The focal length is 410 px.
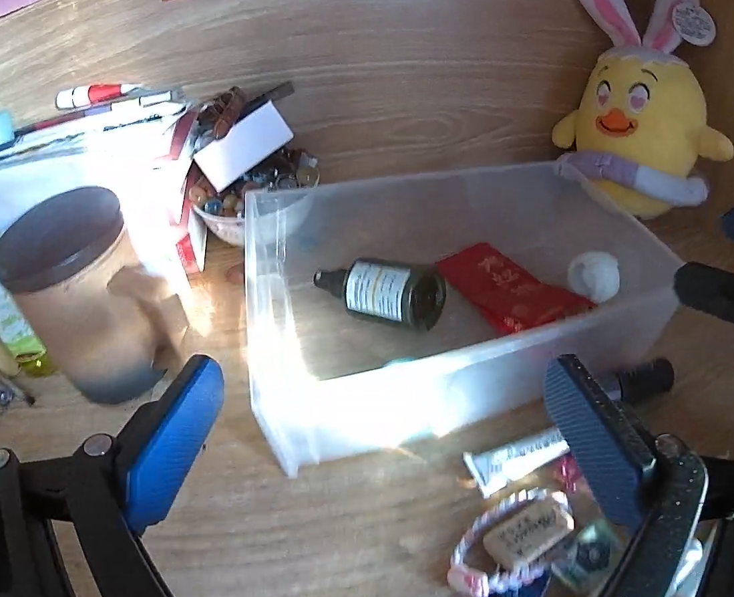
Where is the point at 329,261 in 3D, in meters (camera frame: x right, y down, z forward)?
(-0.028, -0.028, 0.310)

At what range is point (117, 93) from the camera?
260 millimetres

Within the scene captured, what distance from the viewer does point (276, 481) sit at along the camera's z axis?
0.201m

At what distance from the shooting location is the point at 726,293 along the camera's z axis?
0.108 meters

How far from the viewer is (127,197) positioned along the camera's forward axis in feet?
0.724

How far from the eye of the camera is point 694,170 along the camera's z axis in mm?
306

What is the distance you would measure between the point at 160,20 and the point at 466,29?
27.9 centimetres

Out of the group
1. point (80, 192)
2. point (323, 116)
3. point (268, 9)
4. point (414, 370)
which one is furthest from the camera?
point (323, 116)

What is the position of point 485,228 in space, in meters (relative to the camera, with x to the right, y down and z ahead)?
(0.098, -0.056, 0.326)

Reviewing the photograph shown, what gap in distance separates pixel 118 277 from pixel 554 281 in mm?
301

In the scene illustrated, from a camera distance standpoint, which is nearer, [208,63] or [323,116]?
[208,63]

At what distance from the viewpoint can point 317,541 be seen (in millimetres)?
178

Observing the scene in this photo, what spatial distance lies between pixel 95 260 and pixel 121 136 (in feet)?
0.296

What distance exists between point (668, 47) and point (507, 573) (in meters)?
0.462

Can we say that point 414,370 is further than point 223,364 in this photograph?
No

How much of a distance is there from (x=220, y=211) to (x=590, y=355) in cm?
27.1

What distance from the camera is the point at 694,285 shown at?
0.124 meters

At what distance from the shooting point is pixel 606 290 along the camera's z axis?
9.51 inches

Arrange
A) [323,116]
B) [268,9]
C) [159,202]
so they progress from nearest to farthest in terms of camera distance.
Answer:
[159,202], [268,9], [323,116]

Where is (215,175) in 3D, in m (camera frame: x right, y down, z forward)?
(-0.114, -0.089, 0.282)

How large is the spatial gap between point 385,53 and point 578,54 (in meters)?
0.229

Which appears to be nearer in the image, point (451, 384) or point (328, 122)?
point (451, 384)

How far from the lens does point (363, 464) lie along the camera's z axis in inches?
8.23
